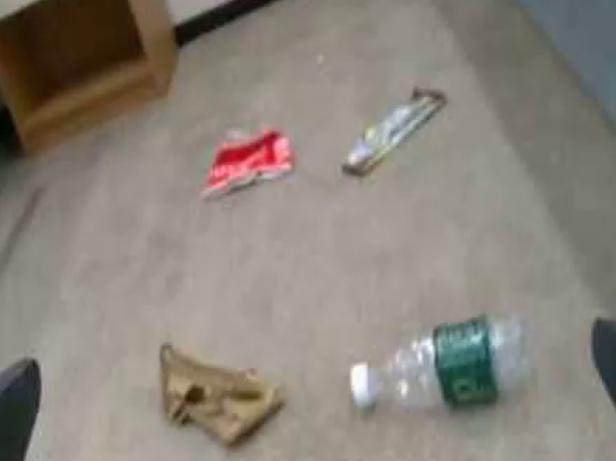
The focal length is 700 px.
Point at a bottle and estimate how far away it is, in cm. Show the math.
Location: (463, 364)
Edges: (350, 379), (525, 355)
Apparent span = sqrt((525 - 350)^2 + (379 - 355)^2) = 177 px
Real span: about 17.3 cm
Distance = focal length * real span / apparent span = 700 * 17.3 / 177 = 68.4 cm
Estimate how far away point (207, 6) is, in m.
2.01
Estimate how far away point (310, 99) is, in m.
1.41
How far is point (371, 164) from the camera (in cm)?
112.4
